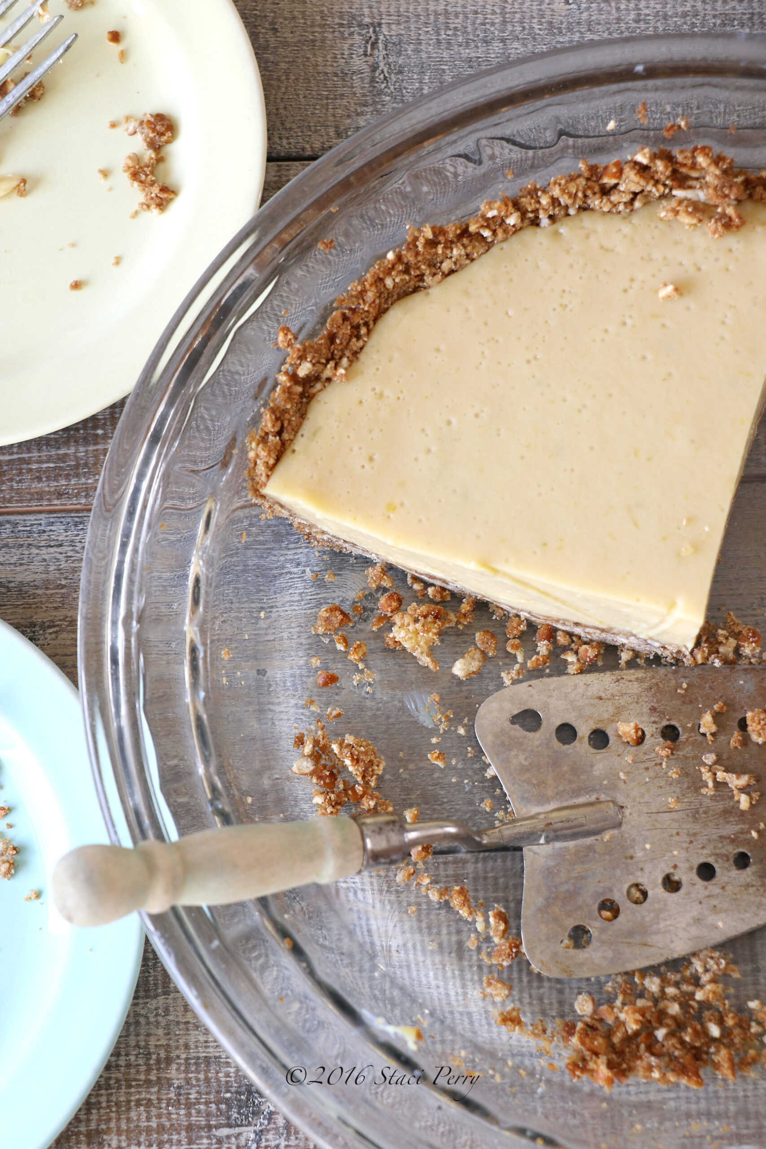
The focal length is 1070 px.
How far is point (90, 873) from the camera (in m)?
0.207
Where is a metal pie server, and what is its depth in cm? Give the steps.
Location: (282, 856)
Endpoints: (56, 888), (617, 815)
Apparent span = √((617 − 56)² + (888 − 815)²) = 566 px
Real span ≈ 11.8 cm
Depth = focal length × real span ÷ apparent span = 1070 × 11.8 ÷ 566 = 22.3 cm
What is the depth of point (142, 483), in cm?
30.5
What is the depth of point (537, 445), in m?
0.293
